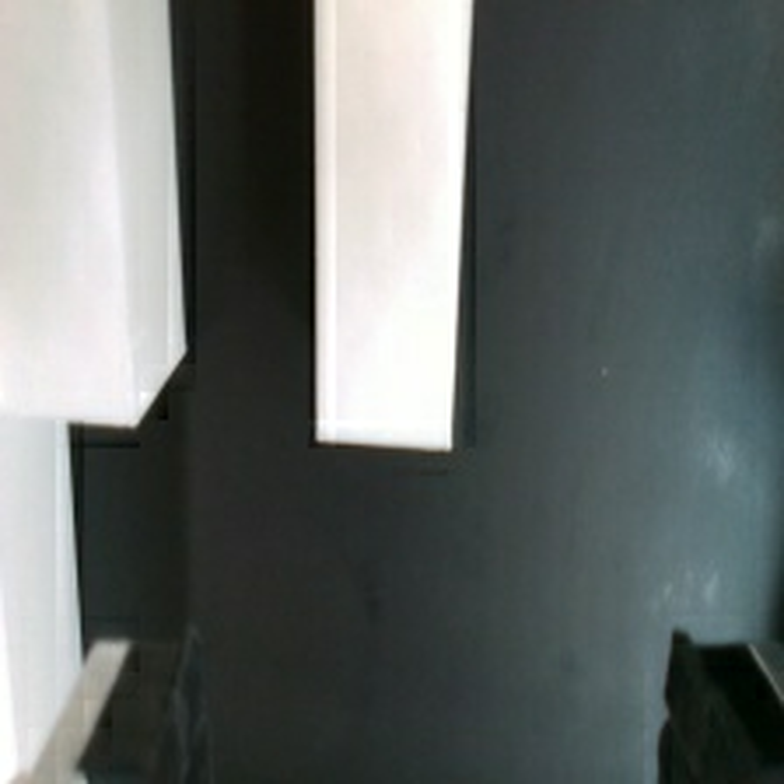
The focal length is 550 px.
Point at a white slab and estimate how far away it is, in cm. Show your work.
Position in the image: (390, 78)
Edge pixels: (320, 225), (460, 225)
Apparent span = 460 − 320 = 140 px
Physical span ≈ 2.9 cm
Depth = focal length × physical span / apparent span = 550 × 2.9 / 140 = 11.4 cm
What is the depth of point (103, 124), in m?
0.112
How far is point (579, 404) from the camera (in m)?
0.155
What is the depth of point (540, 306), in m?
0.149
